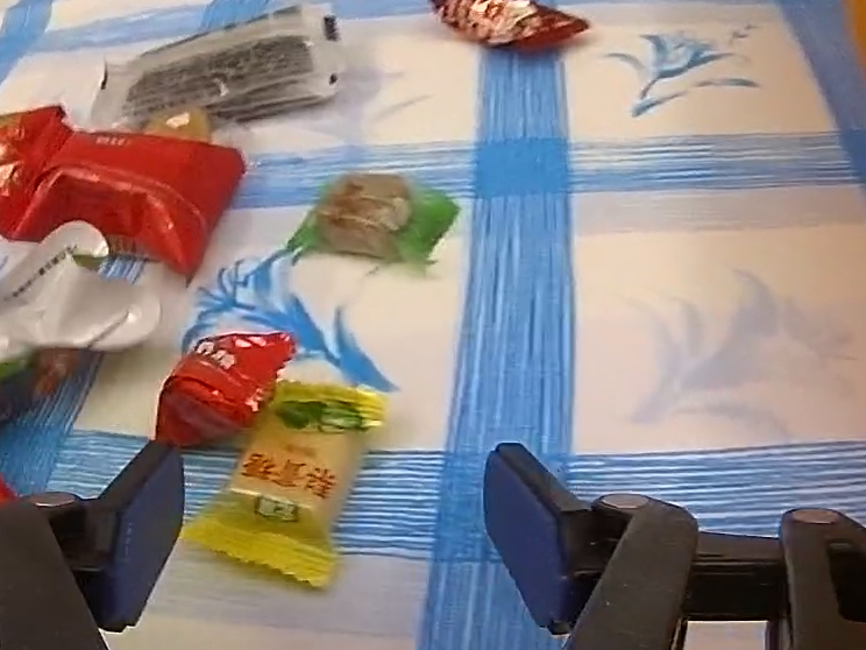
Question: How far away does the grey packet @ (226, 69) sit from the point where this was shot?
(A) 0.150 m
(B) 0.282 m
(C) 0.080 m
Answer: (B)

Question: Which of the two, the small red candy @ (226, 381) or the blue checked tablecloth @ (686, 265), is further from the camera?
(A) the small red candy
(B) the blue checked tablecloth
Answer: (B)

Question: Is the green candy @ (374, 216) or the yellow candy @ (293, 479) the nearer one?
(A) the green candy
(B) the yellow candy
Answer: (B)

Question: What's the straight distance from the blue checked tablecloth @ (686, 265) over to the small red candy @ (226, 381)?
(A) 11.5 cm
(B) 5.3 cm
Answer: (A)

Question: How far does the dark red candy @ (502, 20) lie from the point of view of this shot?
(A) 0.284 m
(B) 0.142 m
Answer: (A)

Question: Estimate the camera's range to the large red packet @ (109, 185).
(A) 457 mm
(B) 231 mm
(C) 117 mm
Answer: (B)

